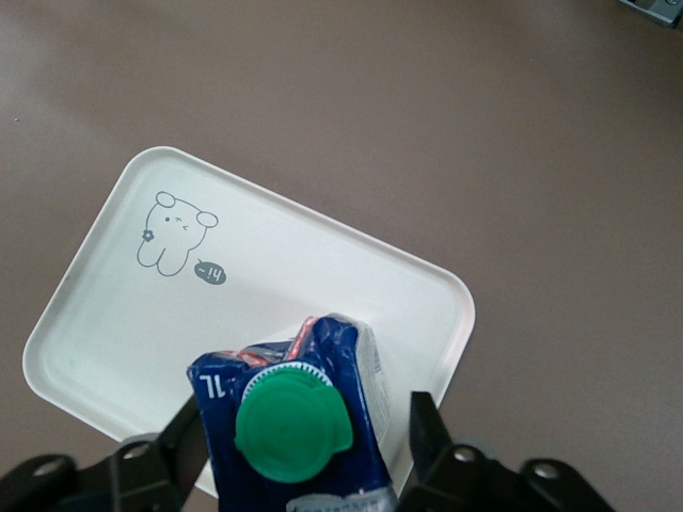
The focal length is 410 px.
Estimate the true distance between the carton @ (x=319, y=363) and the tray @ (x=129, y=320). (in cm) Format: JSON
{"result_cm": 26.0}
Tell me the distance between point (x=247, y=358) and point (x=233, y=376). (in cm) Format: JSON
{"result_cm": 0.9}
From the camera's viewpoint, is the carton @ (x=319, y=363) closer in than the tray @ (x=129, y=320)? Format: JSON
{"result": true}
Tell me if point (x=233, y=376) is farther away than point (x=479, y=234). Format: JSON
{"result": false}
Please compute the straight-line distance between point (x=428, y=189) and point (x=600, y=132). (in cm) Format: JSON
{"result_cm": 14.9}
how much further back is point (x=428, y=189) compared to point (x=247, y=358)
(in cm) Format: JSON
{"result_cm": 19.2}
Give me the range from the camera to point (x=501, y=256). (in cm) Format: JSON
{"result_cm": 32.4}
